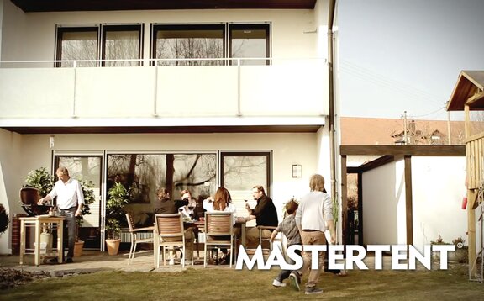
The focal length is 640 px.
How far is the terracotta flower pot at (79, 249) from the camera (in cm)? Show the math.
Edge pixels: (79, 240), (77, 257)
True size ≈ 35.0 cm
Size in pixels = √((79 - 77)² + (257 - 240)²) = 17 px
Depth = focal length · true size / size in pixels = 640 · 35.0 / 17 = 1317.6 cm
